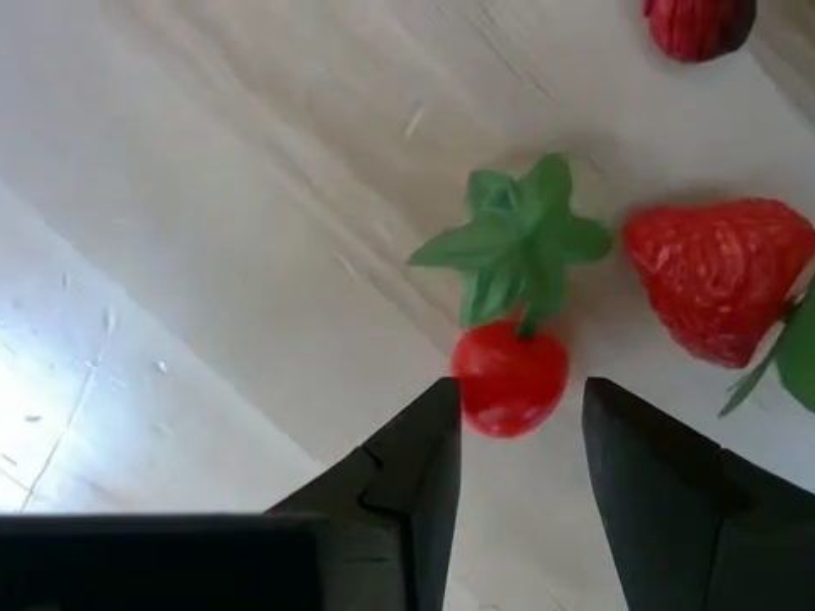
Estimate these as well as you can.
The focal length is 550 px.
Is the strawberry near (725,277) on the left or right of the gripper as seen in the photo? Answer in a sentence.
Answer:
The side of the gripper that the strawberry near (725,277) is on is the right.
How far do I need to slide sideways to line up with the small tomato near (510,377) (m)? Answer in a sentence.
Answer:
I need to move sideways to line up with the small tomato near (510,377), and the move is 0.005 meters left.
